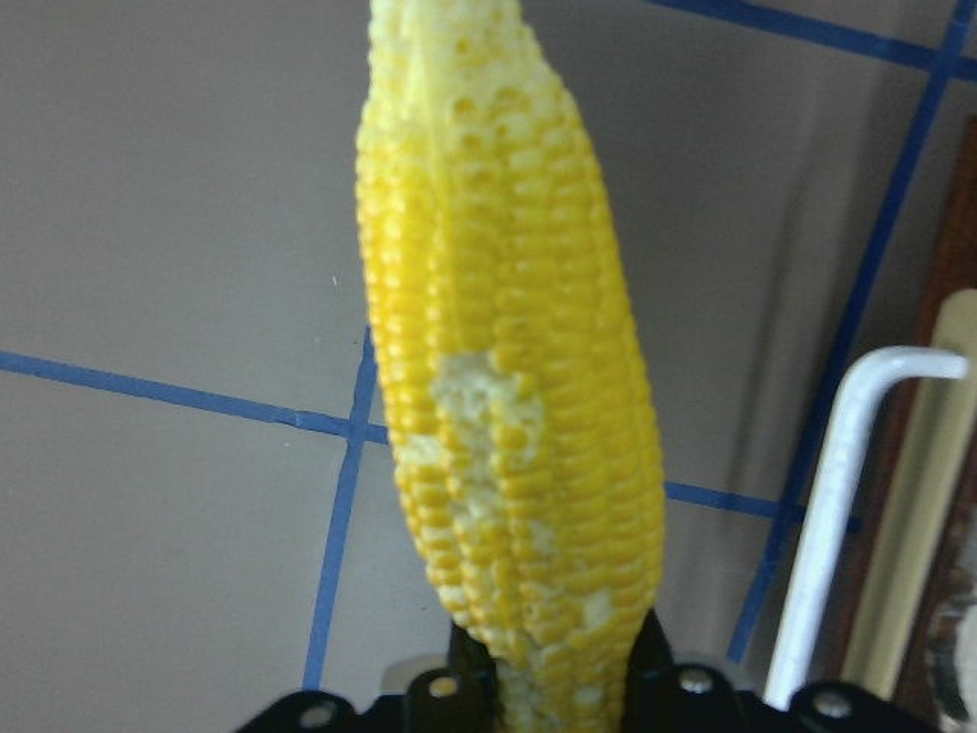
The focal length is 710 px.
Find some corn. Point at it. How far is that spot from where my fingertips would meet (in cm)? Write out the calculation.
Where the fingertips would meet: at (547, 623), depth ≈ 16.0 cm
Corn: at (513, 382), depth ≈ 11.4 cm
Forward = object depth - fingertip depth = 11.4 - 16.0 = -4.6 cm
Right of the fingertips ≈ -0.9 cm
Down from the fingertips ≈ -5.5 cm
Straight-line distance = √(forward² + right² + down²) = √((-4.6)² + (-0.9)² + (-5.5)²) = 7.2 cm
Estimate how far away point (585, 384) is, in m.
0.118
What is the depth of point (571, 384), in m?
0.116
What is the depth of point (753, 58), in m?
0.359
